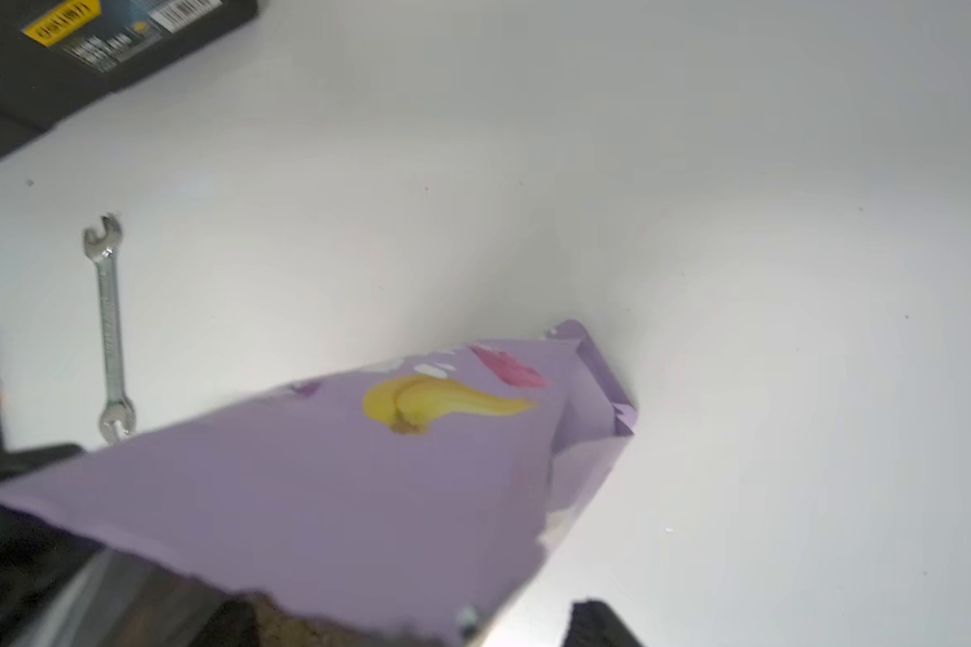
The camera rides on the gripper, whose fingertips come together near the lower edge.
> what's the forward distance to the wrench from the fingertips along the tool axis
(Unit: cm) Roughly is fine.
The fingertips would come level with the wrench after a forward move of 32 cm.
> For alignment with the wrench, what lateral step should the arm take (cm)? Roughly is fine.
The side-to-side move that centers the gripper on the wrench is 23 cm left.
